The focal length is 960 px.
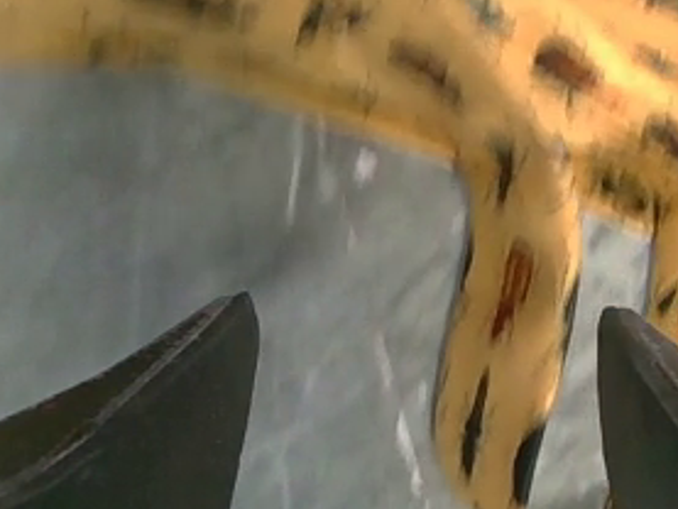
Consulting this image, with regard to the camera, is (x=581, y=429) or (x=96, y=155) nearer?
(x=96, y=155)

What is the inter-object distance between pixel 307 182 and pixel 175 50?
0.05 meters

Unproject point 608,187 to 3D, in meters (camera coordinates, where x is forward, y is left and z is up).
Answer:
(0.264, -0.076, 0.019)

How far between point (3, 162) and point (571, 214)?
118mm

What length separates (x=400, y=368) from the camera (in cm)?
24.5

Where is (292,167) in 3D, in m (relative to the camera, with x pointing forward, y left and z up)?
(0.224, 0.010, 0.020)

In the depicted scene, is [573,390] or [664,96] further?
[573,390]

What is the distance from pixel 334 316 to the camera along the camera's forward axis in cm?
23.4

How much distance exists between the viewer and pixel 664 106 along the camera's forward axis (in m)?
0.23

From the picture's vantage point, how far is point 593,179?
26.1 centimetres

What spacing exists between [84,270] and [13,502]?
133 millimetres

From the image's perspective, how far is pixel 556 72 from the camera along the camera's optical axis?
226mm

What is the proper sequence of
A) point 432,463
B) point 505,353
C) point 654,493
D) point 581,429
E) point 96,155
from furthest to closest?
point 581,429
point 432,463
point 505,353
point 96,155
point 654,493

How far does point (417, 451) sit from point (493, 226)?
63 millimetres

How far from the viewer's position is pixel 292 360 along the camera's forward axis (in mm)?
231

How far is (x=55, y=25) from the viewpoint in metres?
0.16

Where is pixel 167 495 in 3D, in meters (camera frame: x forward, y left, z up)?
(0.113, 0.019, -0.027)

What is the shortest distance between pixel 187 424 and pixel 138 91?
105 millimetres

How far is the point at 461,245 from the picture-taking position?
0.814 feet

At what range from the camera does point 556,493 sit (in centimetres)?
27.5

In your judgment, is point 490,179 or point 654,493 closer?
point 654,493

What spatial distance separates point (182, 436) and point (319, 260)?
0.12 metres

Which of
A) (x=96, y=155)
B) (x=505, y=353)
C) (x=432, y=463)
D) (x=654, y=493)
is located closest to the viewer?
(x=654, y=493)
